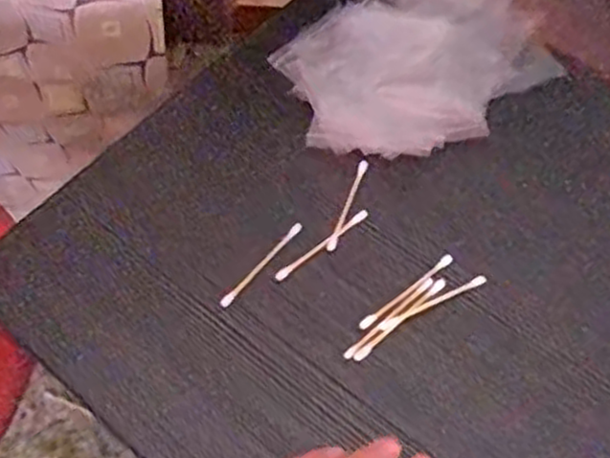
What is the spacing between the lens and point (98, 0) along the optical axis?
0.598 meters

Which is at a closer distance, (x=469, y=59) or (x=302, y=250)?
(x=302, y=250)

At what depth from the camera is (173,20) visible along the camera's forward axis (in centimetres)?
63.2

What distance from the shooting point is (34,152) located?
80.7 centimetres

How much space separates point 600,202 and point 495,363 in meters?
0.134

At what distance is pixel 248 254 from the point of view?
44.5 cm

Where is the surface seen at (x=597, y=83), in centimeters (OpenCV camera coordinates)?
(20.2, -10.0, 53.1)

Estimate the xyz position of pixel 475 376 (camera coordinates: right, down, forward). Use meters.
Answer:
(0.096, 0.083, 0.428)

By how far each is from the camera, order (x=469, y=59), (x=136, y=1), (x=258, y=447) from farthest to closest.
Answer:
(x=136, y=1)
(x=469, y=59)
(x=258, y=447)

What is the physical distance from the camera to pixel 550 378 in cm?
42.3

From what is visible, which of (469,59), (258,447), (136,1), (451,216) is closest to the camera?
(258,447)

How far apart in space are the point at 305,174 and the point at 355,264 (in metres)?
0.068

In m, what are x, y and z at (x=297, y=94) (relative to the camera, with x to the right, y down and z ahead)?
(-0.005, -0.091, 0.512)

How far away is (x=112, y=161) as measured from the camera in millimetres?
465

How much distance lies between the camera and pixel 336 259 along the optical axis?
17.69 inches

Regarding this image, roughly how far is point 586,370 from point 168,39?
0.424 meters

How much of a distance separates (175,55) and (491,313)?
1.218 feet

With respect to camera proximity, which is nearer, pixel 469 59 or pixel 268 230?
pixel 268 230

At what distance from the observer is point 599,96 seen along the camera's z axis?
1.729ft

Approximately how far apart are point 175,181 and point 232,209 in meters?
0.039

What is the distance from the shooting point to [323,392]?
426 millimetres

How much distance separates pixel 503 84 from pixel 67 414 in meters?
0.656

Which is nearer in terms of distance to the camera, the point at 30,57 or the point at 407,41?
the point at 407,41
